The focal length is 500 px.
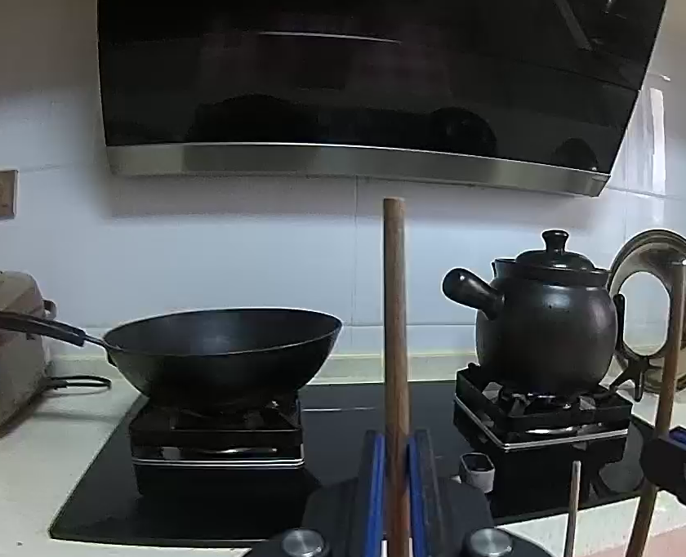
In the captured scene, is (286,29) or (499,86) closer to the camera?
(286,29)

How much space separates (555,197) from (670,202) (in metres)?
0.339

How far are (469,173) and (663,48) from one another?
0.691 metres

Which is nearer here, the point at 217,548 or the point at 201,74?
the point at 217,548

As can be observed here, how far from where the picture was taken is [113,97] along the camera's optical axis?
69.9cm

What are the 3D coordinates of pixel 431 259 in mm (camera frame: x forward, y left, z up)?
(954, -168, 38)

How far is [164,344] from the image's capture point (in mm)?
693

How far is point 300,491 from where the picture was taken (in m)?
0.510

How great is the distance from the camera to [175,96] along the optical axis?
0.715 m

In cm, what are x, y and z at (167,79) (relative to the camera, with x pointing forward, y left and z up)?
(69.6, 27.1, 30.4)

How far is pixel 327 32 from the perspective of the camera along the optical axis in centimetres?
68.1

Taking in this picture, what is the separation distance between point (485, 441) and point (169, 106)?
0.678 metres

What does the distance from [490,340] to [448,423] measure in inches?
5.49

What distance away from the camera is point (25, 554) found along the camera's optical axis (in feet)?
1.152

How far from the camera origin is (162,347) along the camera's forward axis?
2.269 ft

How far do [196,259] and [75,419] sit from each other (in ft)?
1.176

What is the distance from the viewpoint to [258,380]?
54.2 cm

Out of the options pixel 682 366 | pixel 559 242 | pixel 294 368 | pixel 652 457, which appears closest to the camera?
pixel 652 457

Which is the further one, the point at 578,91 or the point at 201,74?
the point at 578,91

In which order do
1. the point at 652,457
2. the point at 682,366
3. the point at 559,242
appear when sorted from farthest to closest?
the point at 682,366 > the point at 559,242 > the point at 652,457

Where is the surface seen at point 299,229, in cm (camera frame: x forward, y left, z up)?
(91.6, 8.0, 9.0)

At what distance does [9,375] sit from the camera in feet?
2.005

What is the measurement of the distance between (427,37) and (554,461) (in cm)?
62.9
